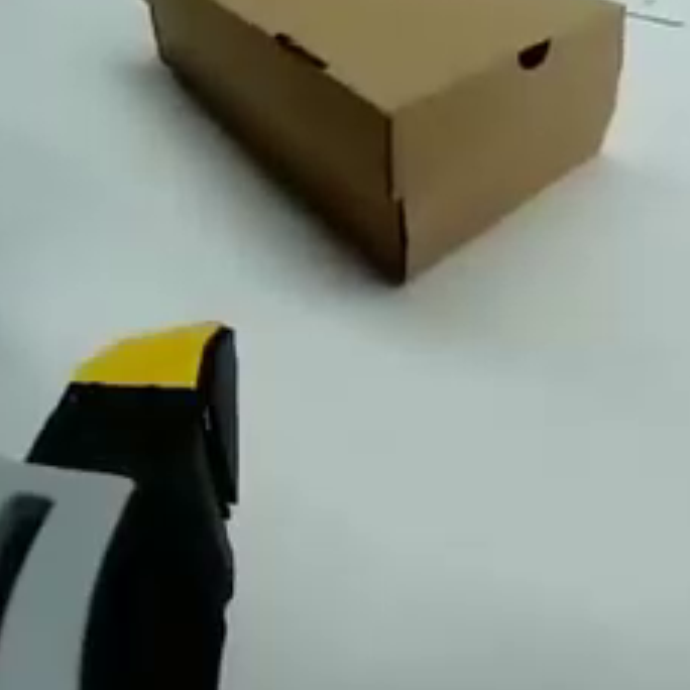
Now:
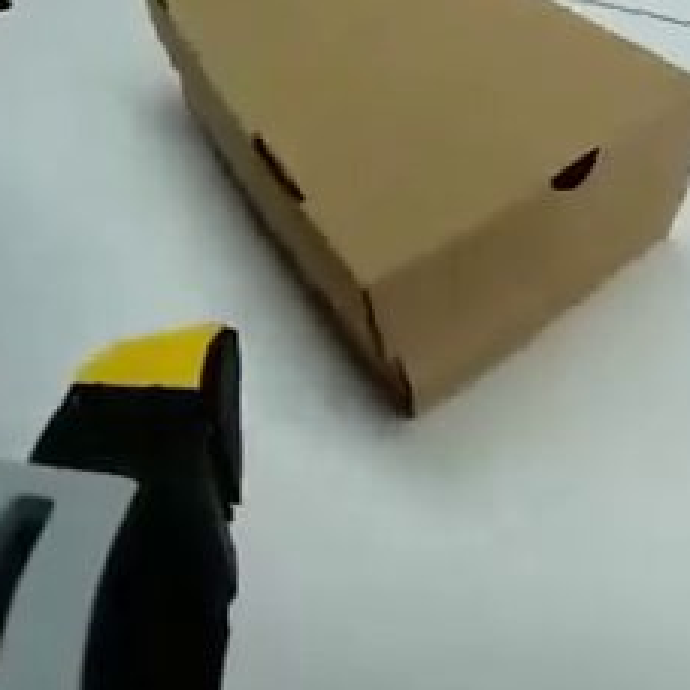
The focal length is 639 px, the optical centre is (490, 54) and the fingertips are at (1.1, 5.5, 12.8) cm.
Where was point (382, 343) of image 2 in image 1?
[392, 181]
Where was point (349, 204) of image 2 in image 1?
[364, 64]
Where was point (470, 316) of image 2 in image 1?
[457, 176]
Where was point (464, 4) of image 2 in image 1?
out of view
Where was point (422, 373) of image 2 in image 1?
[418, 225]
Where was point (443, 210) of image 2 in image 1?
[439, 70]
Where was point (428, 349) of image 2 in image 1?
[425, 198]
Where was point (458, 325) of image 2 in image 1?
[448, 181]
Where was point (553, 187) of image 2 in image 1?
[519, 64]
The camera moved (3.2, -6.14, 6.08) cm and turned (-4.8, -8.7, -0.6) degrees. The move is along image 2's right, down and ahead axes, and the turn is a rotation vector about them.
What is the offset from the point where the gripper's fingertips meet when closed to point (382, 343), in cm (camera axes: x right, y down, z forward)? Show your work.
In image 1: (392, 181)
Lens distortion: too large to triangulate
Depth by eye ≈ 18.1 cm
Right of the camera ≈ -3.3 cm
Down from the camera ≈ 9.0 cm
From the fingertips = (right, down, depth) - fingertips = (-3.3, 9.0, 18.1) - (1.1, 5.5, 12.8) = (-4.4, 3.5, 5.3) cm
Would closing now pinch that exact spot? no
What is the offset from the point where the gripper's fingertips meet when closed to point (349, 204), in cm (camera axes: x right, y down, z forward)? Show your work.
In image 1: (364, 64)
Lens distortion: small
Without the rotation = (364, 64) rotated by (4.8, 8.7, 0.6) degrees = (463, 10)
Shift in y = 10 - 204 = -194 px
Pixels from centre = 10 - 54 = -44 px
Depth = (focal length × move down - pixels from centre × move ahead) / shift = (639 × (-6.14) - (-44) × 6.08) / (-194) = (-3923.46 - (-267.52)) / (-194) = -3655.94 / (-194) = 18.8 cm
Right of the camera ≈ -4.3 cm
Down from the camera ≈ 4.6 cm
From the fingertips = (right, down, depth) - fingertips = (-4.3, 4.6, 18.8) - (1.1, 5.5, 12.8) = (-5.4, -0.9, 6.0) cm
Would closing now pinch that exact spot? no
